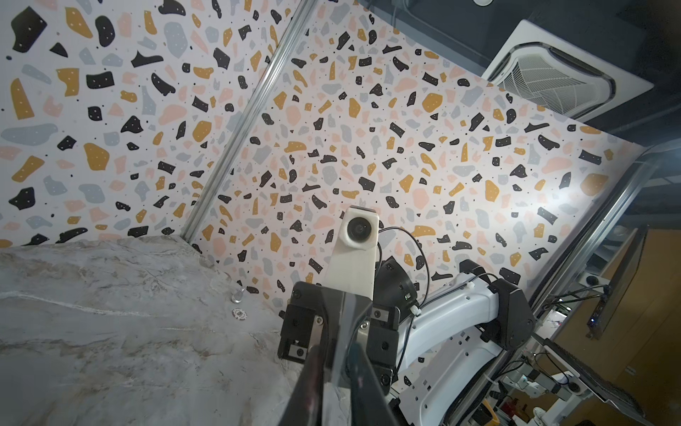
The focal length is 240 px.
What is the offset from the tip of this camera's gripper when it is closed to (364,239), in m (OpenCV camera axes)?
(0.026, -0.035, 0.125)

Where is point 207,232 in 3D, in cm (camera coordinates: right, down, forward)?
(-45.4, 3.6, 84.3)

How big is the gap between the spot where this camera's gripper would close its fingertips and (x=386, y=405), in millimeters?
32

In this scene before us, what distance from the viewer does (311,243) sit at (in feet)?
2.609

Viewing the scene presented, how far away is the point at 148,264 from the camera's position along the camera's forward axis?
591 mm

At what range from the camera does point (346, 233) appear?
221mm

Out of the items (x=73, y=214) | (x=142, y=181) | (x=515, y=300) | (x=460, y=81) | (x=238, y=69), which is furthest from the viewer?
(x=460, y=81)

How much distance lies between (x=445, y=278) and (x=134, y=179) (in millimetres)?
887

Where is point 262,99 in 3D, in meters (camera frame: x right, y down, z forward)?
(-0.246, -0.380, 0.799)

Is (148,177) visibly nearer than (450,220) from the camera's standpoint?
Yes

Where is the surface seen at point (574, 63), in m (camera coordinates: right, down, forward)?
(0.619, -0.386, 0.624)

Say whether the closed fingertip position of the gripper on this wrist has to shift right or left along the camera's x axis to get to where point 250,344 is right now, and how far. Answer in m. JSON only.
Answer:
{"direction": "left", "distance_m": 0.202}

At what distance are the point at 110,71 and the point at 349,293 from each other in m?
0.585

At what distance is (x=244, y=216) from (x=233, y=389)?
1.657 ft

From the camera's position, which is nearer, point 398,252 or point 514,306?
point 514,306

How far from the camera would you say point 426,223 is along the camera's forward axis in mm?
753

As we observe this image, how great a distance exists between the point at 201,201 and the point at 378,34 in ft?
2.560

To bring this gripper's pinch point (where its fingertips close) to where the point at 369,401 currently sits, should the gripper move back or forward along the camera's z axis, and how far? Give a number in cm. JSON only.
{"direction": "back", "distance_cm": 2.9}

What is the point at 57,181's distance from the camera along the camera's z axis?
456 mm

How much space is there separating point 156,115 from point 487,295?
745mm

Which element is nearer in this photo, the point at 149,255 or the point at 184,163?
the point at 149,255

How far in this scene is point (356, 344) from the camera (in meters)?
0.096

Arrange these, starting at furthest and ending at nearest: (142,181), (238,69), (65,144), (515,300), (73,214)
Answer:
(238,69)
(142,181)
(73,214)
(65,144)
(515,300)

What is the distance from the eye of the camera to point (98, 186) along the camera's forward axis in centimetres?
52.3

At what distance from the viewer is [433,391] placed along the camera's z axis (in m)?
0.399

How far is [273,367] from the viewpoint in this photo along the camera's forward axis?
21.48 inches

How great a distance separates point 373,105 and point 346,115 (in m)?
0.091
